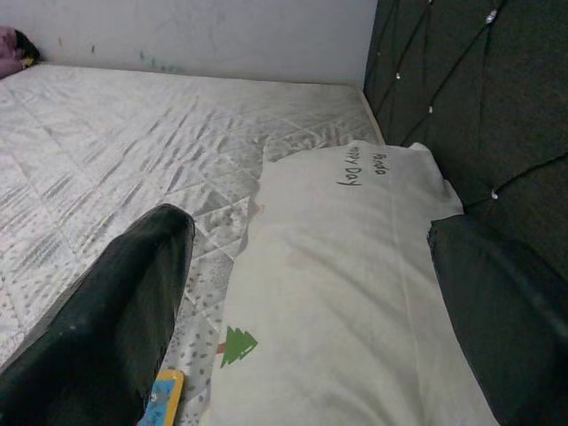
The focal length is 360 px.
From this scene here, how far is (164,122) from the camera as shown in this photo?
1.035m

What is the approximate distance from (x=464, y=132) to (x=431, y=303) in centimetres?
33.6

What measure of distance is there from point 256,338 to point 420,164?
1.276 ft

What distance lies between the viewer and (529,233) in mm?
400

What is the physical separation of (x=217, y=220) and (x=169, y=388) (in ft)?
1.078

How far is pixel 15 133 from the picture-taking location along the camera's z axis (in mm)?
937

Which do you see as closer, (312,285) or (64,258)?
(312,285)

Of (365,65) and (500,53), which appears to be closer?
(500,53)

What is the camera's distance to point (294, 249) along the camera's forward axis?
416mm

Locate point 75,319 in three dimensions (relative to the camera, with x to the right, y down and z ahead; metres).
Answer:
(-0.032, 0.017, 0.056)

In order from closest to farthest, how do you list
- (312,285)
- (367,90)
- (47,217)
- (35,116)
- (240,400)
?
(240,400) < (312,285) < (47,217) < (35,116) < (367,90)

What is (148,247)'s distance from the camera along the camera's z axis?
7.3 cm

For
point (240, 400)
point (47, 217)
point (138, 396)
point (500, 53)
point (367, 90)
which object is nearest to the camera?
point (138, 396)

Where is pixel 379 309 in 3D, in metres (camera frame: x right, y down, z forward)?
(0.087, 0.093, 0.332)

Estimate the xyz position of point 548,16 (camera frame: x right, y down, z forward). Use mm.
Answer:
(288, -209, 397)

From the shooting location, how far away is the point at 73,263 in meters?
0.583

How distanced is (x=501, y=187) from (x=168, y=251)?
484mm

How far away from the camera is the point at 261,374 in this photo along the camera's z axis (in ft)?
1.053

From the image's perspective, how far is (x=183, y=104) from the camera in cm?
115.6

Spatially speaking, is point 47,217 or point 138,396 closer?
point 138,396

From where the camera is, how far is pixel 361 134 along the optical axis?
1.047 m

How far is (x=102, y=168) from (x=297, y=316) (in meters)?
0.667

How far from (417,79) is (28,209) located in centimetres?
83.0
